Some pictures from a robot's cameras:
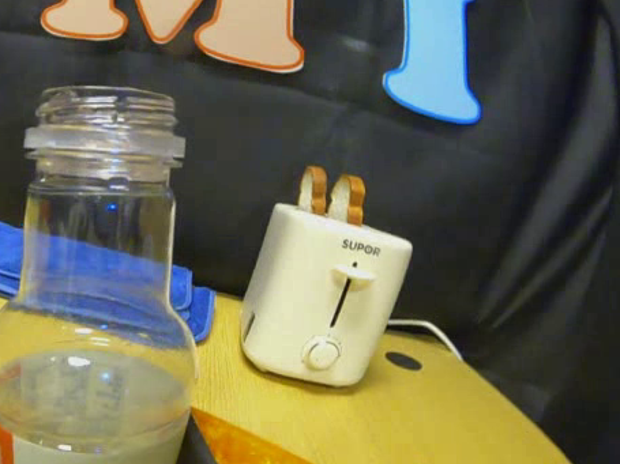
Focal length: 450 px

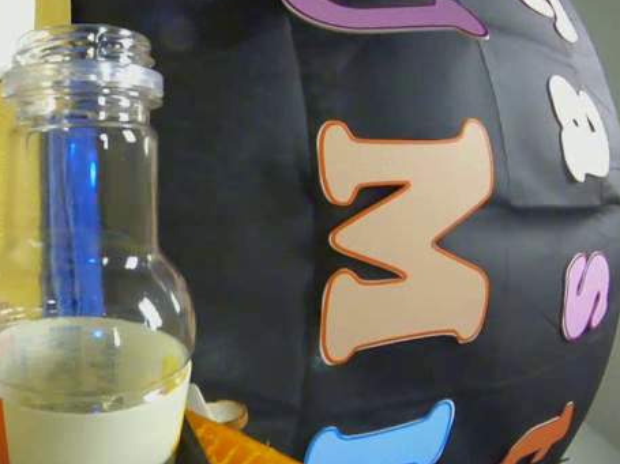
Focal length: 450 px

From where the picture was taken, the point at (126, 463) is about 8.4 centimeters away.
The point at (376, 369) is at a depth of 64.8 centimeters.
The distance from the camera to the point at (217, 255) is 57.2 centimeters.
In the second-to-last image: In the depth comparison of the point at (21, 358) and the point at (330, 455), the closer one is the point at (21, 358).
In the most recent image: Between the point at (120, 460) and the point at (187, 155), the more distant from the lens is the point at (187, 155).
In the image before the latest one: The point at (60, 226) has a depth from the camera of 8.2 centimeters.
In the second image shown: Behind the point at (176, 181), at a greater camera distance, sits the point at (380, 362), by 9.0 centimeters.
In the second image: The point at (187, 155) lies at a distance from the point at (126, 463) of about 53.0 centimeters.
